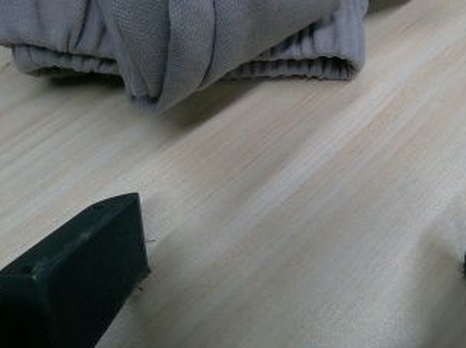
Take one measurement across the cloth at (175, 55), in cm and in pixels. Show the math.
True size ≈ 12.0 cm
Endpoints: (12, 55), (364, 55)
Apparent size = 364 − 12 = 352 px
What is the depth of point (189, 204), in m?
0.107
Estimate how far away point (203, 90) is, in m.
0.128
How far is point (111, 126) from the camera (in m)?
0.120
